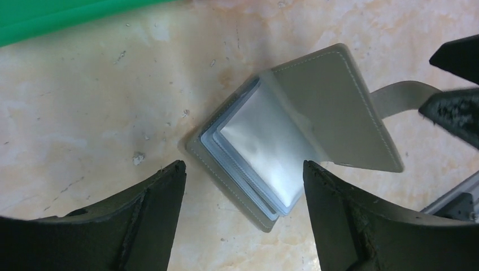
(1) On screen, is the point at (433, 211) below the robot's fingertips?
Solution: Yes.
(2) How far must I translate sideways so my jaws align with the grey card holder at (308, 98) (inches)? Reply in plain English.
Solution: Maybe 1.9 inches right.
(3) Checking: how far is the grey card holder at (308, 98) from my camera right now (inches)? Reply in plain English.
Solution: Approximately 7.0 inches.
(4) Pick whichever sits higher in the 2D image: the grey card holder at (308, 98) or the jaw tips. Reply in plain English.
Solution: The grey card holder at (308, 98) is higher in the 2D image.
